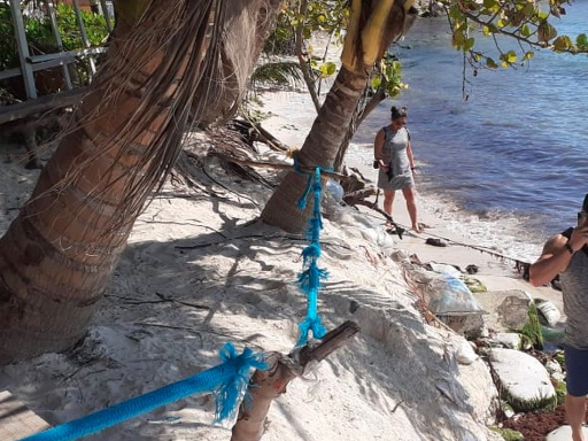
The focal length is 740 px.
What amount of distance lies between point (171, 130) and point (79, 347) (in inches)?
52.2

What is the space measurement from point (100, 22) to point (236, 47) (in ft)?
24.9

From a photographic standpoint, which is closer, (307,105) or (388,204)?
(388,204)

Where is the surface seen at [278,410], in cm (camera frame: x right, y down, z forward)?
(-7, 86, 333)

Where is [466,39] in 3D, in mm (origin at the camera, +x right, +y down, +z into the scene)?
(1426, -1491, 6065)

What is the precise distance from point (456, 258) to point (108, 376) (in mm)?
5857

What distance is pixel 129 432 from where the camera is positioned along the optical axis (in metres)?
3.05

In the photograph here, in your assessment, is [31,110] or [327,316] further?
[31,110]

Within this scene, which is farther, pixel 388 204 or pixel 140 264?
pixel 388 204

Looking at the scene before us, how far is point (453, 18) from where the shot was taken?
624 centimetres

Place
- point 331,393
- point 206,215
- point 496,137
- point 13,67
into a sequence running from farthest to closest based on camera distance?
point 496,137 > point 13,67 > point 206,215 > point 331,393

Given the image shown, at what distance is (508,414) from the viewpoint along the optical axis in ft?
16.6

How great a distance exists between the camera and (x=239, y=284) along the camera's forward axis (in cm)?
468

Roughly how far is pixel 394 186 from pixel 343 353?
5143 millimetres

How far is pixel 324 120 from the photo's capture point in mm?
5397

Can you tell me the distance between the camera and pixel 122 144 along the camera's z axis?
2.71 m

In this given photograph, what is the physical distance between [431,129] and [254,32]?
46.6 ft

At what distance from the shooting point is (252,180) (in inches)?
281

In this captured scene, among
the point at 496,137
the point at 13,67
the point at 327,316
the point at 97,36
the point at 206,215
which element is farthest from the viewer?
the point at 496,137

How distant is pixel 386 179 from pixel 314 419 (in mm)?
5942

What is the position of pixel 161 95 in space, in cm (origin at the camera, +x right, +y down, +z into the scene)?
(-44, -42, 254)

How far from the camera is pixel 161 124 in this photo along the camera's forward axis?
8.66 ft

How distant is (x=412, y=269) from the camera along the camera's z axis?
6401mm
